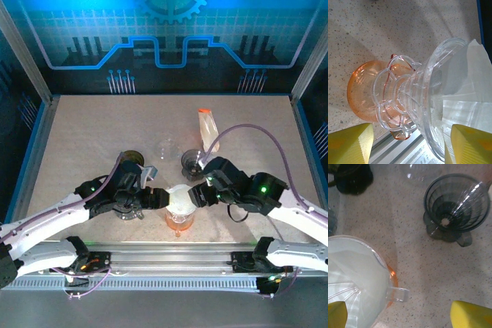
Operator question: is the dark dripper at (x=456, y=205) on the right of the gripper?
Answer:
yes
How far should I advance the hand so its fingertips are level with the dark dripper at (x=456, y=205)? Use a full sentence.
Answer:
The forward offset of the dark dripper at (x=456, y=205) from the gripper's fingertips along the tool axis is 22.5 centimetres.
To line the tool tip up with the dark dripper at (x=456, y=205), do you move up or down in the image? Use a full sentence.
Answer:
In the camera picture, the vertical way to aim at the dark dripper at (x=456, y=205) is up.
